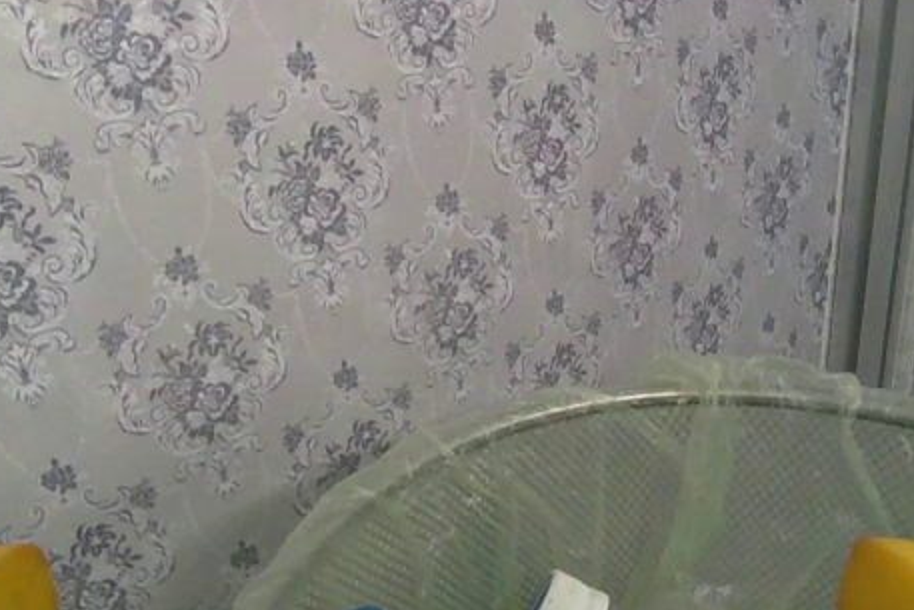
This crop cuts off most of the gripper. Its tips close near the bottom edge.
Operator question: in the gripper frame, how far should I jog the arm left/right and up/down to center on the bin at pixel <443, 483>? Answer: right 0.1 centimetres / down 9.6 centimetres
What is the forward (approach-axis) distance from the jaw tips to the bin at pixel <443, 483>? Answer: 13.7 centimetres
